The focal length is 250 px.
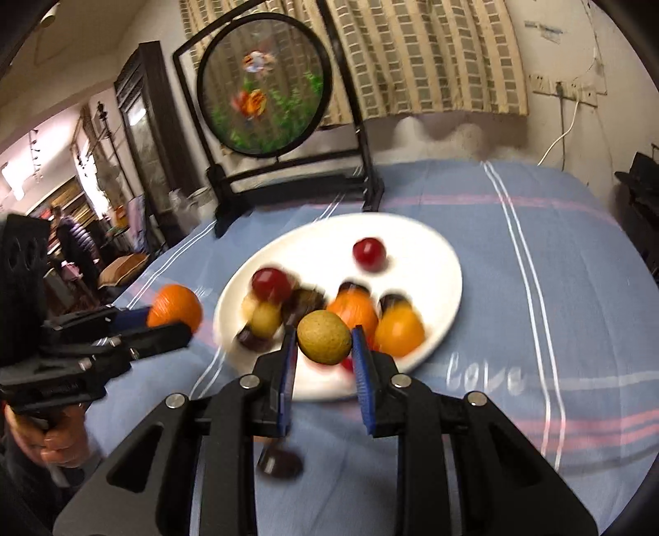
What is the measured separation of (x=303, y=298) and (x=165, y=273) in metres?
0.359

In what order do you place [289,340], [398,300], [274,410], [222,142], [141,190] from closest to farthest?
[274,410] < [289,340] < [398,300] < [222,142] < [141,190]

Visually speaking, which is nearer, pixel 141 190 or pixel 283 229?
pixel 283 229

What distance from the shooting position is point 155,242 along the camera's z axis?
169.2 cm

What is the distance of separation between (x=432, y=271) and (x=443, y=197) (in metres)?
0.187

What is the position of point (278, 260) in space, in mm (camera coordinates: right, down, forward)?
(-63, -11, 334)

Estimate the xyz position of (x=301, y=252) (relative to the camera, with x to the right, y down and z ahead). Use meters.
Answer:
(-0.033, -0.022, 0.339)

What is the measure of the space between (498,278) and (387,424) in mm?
219

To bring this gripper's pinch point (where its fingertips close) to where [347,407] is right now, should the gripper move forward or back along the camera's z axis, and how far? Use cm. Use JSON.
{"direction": "forward", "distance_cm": 4.3}

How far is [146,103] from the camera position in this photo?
3.280 ft

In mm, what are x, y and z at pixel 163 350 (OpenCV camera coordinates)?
(-93, 46, 118)

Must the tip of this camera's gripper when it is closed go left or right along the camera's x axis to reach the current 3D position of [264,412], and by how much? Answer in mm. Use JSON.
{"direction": "left", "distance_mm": 20}

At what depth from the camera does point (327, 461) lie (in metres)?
0.139

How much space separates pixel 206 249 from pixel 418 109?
0.814m

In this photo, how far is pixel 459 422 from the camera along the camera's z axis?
0.201ft

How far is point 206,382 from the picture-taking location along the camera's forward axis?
21.9 cm

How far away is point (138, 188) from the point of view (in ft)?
5.059

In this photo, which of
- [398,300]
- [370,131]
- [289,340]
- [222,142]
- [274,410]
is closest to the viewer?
[274,410]

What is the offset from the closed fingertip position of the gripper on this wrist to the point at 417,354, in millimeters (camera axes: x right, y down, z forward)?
(60, 21, 26)

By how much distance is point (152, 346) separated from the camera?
11.0cm

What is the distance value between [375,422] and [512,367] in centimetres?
15.1

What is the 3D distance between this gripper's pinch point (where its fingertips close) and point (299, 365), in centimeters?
9.5

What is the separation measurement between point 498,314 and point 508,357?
4.5 centimetres

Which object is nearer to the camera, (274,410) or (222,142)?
(274,410)

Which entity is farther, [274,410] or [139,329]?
[139,329]

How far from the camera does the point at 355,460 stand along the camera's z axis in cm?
13.5

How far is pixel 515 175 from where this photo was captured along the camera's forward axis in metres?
0.350
